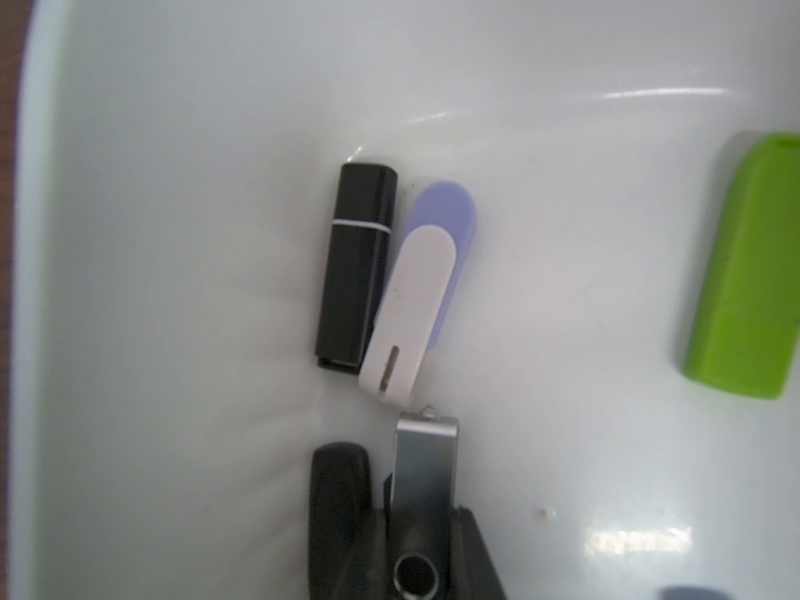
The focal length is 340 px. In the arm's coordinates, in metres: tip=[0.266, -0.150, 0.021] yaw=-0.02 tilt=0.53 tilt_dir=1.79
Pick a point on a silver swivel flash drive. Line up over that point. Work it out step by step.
Silver swivel flash drive: at (425, 457)
Where the gripper would land: (423, 509)
Error right in the image: about 0.002 m
Error up in the image: about 0.016 m
Image right, in the arm's axes = (cos(yaw), sin(yaw)) = (cos(-0.02), sin(-0.02)) = (1.000, -0.020)
Image up, in the arm's axes = (-sin(yaw), cos(yaw)) = (0.020, 1.000)
Move = error right * image right + error up * image up = 0.002 * (1.000, -0.020) + 0.016 * (0.020, 1.000) = (0.002, 0.016) m
Target = tip + move = (0.266, -0.150) + (0.002, 0.016) = (0.268, -0.134) m
Length of the move = sqrt(0.002^2 + 0.016^2) = 0.016 m
Lined up to begin with (within 0.02 m)? 0.016 < 0.02, so yes
